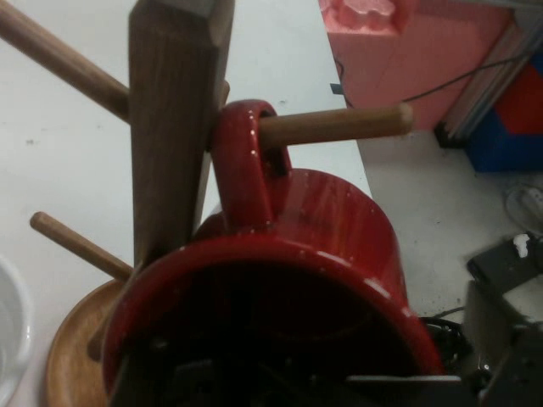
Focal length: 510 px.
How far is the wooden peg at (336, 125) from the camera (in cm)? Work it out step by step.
Actual size ≈ 4.3 cm
Edge pixels: (260, 133), (412, 118)
Apparent size = √((412 - 260)² + (133 - 118)²) = 153 px
Depth = focal length · actual size / apparent size = 510 · 4.3 / 153 = 14.3 cm
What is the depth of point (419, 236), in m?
1.246
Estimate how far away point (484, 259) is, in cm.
122.4
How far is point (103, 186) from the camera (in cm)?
47.8
